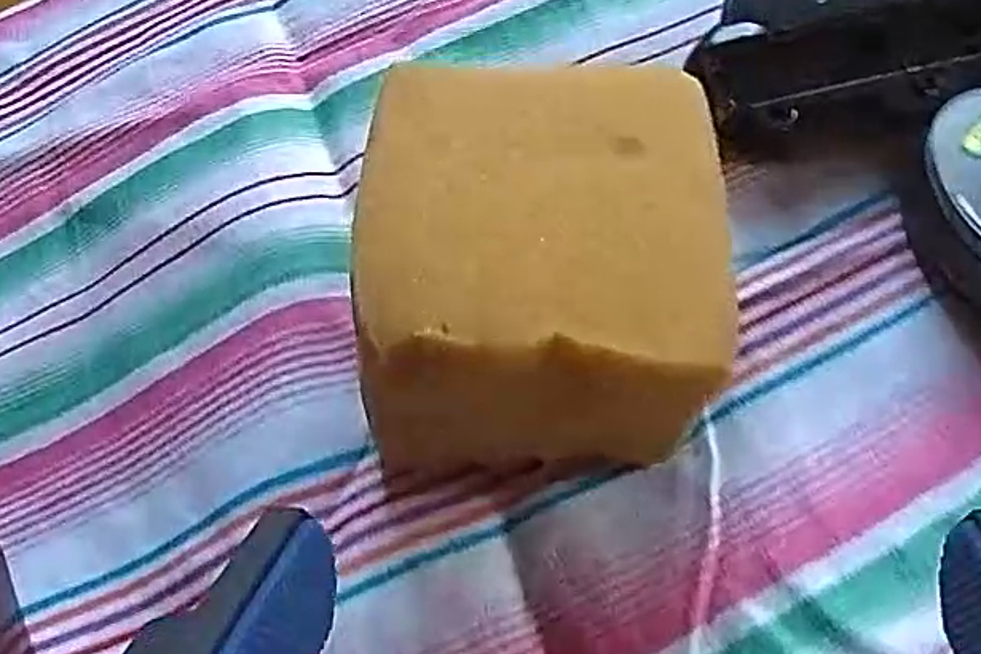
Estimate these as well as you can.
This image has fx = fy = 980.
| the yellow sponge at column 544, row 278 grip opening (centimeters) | 7 |
